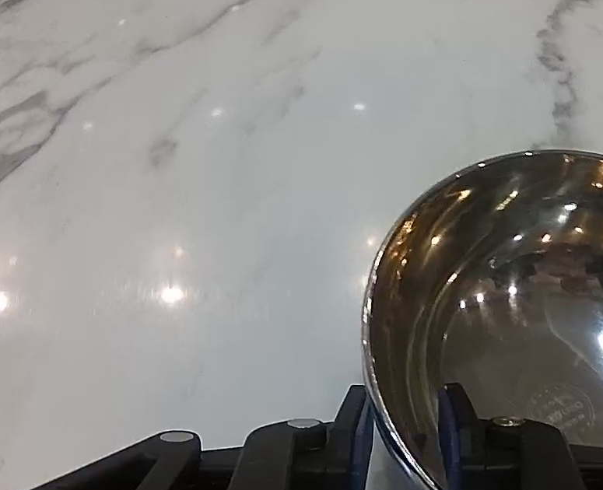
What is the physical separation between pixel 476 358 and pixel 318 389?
64 mm

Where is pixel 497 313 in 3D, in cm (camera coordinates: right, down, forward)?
(5.8, 2.0, 16.6)

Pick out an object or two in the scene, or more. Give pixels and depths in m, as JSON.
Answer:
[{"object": "steel bowl", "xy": [589, 311], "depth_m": 0.165}, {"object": "white marble table", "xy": [165, 148], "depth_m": 0.291}]

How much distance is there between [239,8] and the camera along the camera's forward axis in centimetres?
38.0

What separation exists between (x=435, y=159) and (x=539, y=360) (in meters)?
0.133

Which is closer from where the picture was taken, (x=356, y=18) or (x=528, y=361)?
(x=528, y=361)

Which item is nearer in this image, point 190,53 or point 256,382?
point 256,382

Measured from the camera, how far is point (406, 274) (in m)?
0.151

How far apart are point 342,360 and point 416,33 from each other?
0.228 meters

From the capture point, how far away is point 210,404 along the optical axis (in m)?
0.202

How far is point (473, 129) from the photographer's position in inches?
11.08

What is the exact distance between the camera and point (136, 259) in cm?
24.7

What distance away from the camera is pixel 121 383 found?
0.690ft

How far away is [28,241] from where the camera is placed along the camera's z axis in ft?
0.854

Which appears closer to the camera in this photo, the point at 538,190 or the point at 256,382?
the point at 538,190

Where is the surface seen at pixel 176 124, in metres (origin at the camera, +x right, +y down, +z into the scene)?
(-0.068, -0.064, 0.303)

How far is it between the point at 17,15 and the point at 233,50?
230mm

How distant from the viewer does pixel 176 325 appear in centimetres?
22.5
